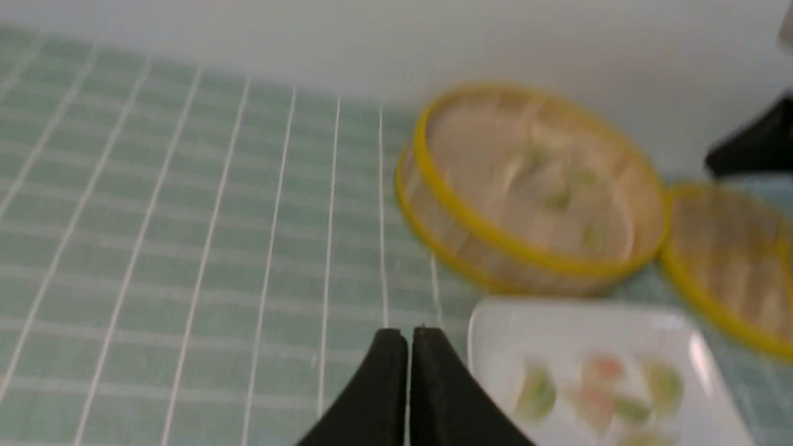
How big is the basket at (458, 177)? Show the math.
Physical size ≈ 24.3 cm
Edge pixels: (415, 130), (646, 263)
Size in pixels = √((646 − 415)² + (263 − 130)²) = 267 px
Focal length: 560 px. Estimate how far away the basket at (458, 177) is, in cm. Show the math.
Distance = focal length × physical size / size in pixels = 560 × 24.3 / 267 = 51.0 cm
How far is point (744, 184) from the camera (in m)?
0.761
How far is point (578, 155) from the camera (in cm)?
64.1
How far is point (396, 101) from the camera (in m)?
0.621
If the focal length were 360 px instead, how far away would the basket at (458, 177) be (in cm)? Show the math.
Distance = focal length × physical size / size in pixels = 360 × 24.3 / 267 = 32.8 cm
